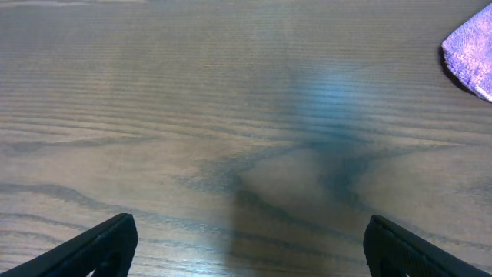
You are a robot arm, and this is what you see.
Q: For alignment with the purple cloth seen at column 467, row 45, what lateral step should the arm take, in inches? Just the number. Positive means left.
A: -8
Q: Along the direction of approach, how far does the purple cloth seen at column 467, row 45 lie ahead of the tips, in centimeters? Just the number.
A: 17
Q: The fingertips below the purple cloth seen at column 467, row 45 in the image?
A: yes
